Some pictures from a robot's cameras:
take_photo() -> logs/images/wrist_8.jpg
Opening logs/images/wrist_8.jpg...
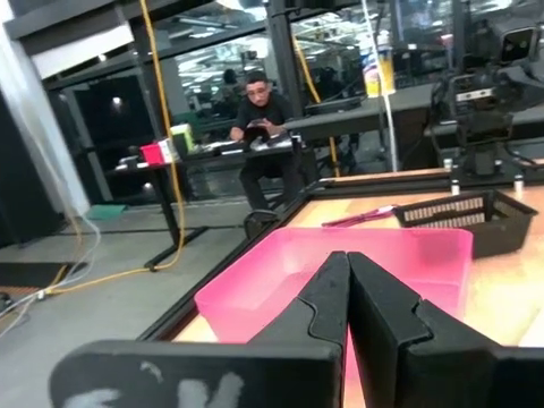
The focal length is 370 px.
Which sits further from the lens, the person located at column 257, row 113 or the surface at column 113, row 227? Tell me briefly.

the surface at column 113, row 227

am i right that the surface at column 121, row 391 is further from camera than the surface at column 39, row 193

No.

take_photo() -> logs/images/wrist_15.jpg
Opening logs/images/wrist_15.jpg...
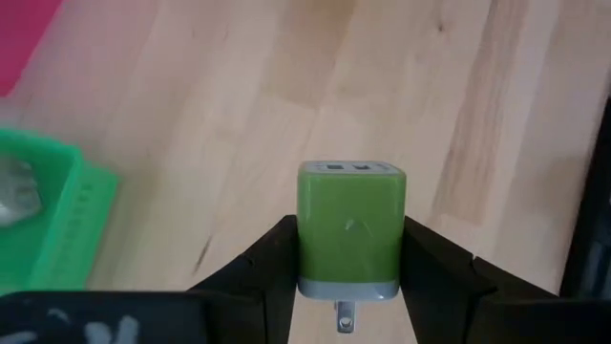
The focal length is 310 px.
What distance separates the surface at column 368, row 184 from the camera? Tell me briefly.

The surface at column 368, row 184 sits about 0.09 meters away.

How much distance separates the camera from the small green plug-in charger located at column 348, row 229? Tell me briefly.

I'd estimate 0.09 meters.

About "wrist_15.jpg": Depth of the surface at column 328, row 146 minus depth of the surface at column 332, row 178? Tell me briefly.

That's about 0.13 meters.

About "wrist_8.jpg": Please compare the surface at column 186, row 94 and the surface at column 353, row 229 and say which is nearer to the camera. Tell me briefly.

the surface at column 353, row 229

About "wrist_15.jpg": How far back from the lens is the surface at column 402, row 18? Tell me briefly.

It's about 0.23 meters away.

